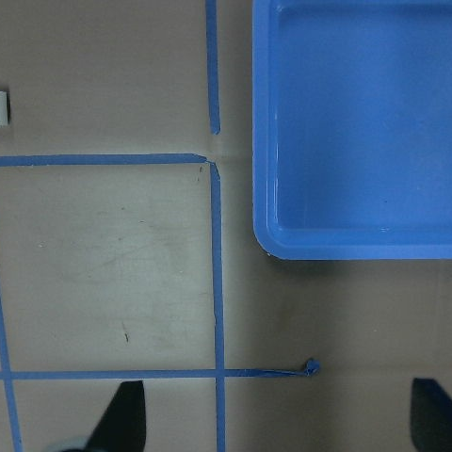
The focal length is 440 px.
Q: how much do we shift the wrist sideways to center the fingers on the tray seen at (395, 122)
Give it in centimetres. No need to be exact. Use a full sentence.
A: The arm's lateral step to align the jaws with the tray seen at (395, 122) is 13 centimetres right.
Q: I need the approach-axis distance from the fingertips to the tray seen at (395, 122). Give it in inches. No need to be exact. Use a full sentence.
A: The axial distance from the jaws to the tray seen at (395, 122) is 11 inches.
